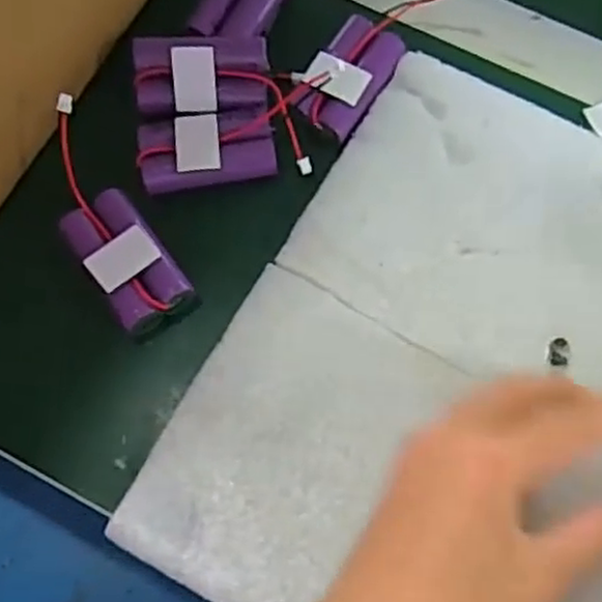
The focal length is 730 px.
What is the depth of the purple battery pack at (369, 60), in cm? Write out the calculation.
Edge pixels: (388, 29), (319, 129)
True span ≈ 6.2 cm
Span in pixels = √((388 - 319)² + (129 - 29)²) = 121 px
Distance from the camera = focal length × true span / span in pixels = 730 × 6.2 / 121 = 37.4 cm
